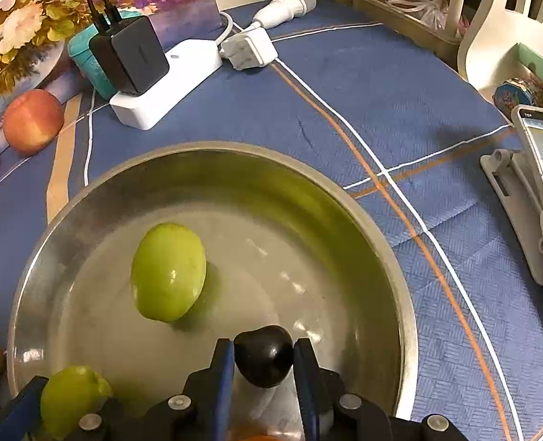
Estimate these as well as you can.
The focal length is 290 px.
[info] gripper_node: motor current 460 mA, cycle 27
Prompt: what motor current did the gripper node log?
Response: 460 mA

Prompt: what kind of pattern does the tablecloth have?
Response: it's blue with crossing white and orange lines.

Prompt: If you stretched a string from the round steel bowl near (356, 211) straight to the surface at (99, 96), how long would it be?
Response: Estimated: 327 mm.

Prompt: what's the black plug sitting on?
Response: the white power strip

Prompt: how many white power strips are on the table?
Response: there's one white power strip.

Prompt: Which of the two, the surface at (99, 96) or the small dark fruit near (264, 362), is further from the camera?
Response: The surface at (99, 96) is more distant.

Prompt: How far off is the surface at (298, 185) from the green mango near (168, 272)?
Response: They're about 80 mm apart.

